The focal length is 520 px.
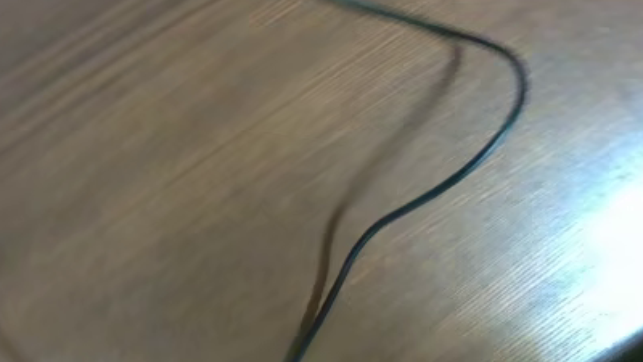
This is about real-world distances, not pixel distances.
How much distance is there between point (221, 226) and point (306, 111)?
8.3 cm

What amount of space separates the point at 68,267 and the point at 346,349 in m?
0.17

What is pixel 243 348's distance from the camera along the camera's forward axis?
11.88 inches

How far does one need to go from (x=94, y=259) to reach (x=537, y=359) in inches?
10.50

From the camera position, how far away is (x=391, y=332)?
0.30 m

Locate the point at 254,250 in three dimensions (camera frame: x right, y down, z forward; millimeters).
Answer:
(-38, 41, 305)

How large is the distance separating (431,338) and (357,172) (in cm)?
10.6

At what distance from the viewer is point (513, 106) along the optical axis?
0.997 feet

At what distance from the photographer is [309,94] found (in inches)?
12.15

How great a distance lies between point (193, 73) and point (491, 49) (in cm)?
17.4

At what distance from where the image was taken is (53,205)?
31.1cm

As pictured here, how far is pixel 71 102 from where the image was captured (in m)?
0.31

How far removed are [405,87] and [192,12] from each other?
0.433 ft

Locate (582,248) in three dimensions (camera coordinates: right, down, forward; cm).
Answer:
(15.4, 4.0, 29.8)

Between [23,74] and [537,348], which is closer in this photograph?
[537,348]

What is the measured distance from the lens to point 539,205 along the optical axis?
11.82 inches

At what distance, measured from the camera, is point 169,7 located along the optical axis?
31.5 centimetres

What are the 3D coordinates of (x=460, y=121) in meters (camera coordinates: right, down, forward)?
(0.082, -0.035, 0.304)

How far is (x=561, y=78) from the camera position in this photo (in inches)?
11.96
